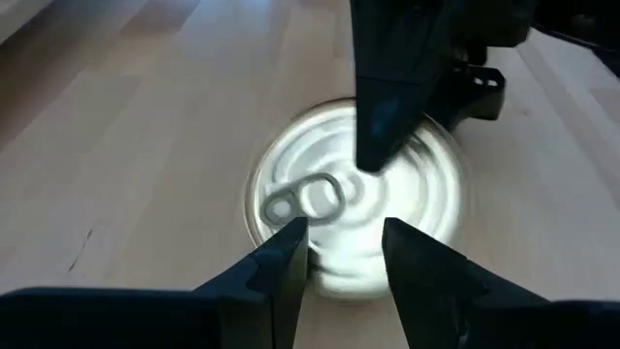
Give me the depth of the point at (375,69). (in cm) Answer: 11.6 cm
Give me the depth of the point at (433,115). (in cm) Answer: 15.4 cm
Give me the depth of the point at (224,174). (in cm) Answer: 17.3 cm
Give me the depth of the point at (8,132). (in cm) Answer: 17.6 cm
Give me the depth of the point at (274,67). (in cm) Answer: 24.1 cm
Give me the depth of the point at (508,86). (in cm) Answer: 25.4 cm
